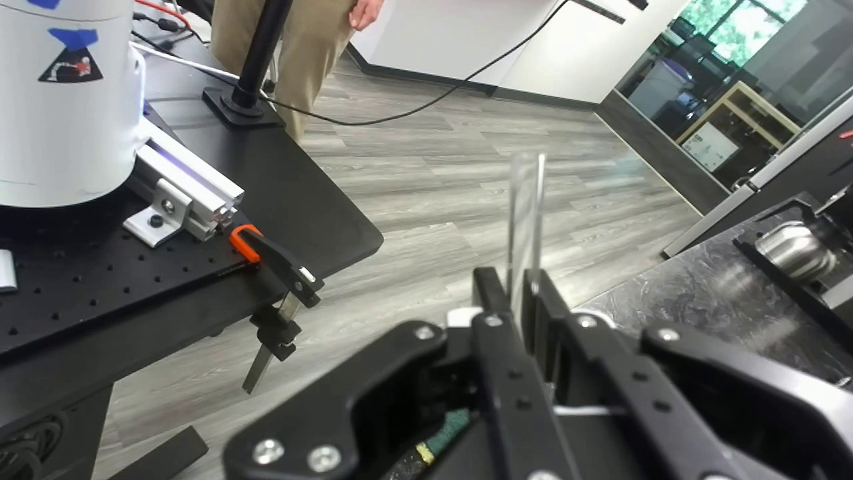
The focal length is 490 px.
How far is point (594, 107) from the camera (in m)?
4.79
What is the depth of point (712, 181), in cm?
432.6
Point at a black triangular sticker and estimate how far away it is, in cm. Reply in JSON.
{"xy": [72, 69], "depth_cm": 31.4}
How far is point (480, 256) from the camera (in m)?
2.22
